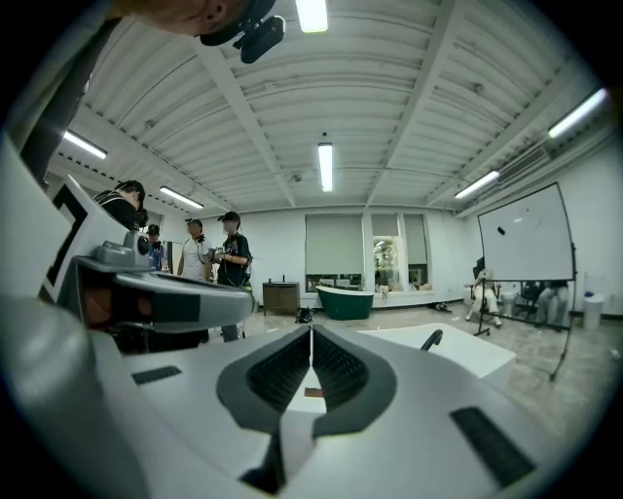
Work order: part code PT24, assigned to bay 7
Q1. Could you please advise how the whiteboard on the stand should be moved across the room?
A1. Slowly, holding its frame upright

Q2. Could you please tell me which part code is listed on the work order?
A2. The part code listed on the work order is PT24.

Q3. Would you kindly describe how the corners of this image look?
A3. The corners are black because the wide fisheye view leaves a dark, rounded border.

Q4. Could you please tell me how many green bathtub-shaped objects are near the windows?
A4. There is one green bathtub-shaped object near the windows.

Q5. please estimate depth for pixel x=399, y=179
In feet, please. Roughly is fine. Return JSON.
A5. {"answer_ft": 9}

